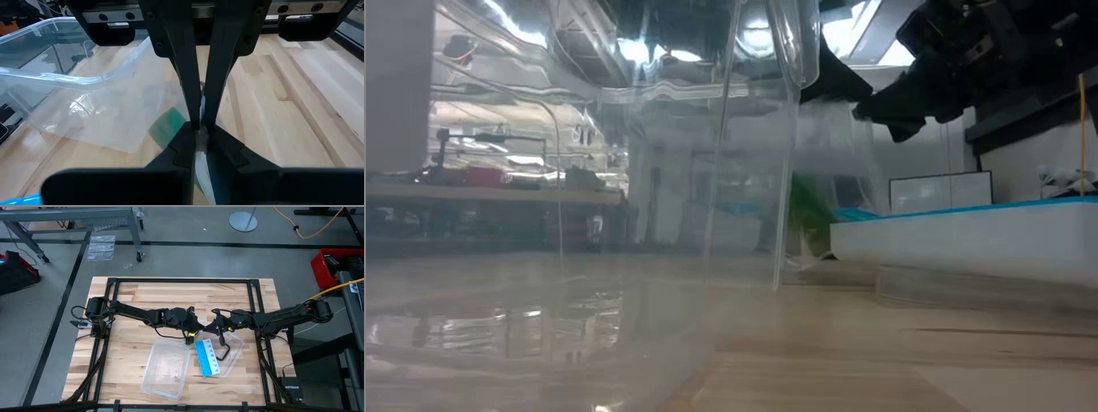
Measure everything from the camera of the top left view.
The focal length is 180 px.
- depth of the spot at [195, 97] (cm): 8.8
- the spot at [309, 109] distance to camera (cm): 32.5
- range the spot at [195, 97] to the spot at [317, 135] (cm): 28.7
- range the spot at [340, 93] to the spot at [268, 126] (cm): 17.6
- the spot at [340, 93] observed depth (cm): 35.0
- spatial distance the spot at [309, 109] to the spot at [153, 38] (cm): 32.2
